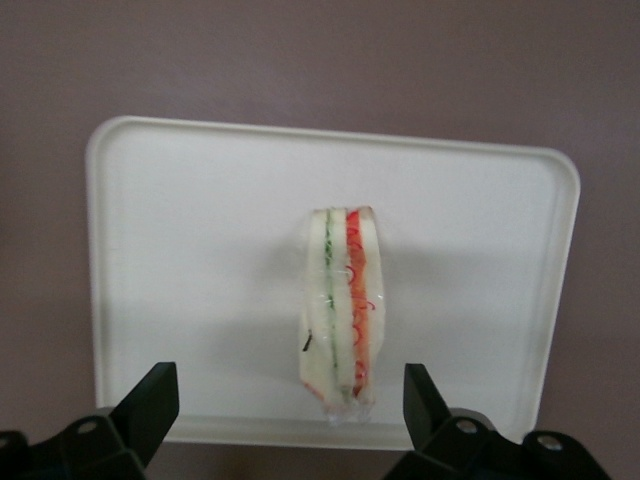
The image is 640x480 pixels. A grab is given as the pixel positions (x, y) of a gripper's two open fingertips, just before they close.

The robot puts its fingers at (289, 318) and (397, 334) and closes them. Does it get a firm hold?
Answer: Yes

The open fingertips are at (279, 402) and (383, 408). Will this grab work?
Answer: No

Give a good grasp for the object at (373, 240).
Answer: [[290, 320], [396, 333]]

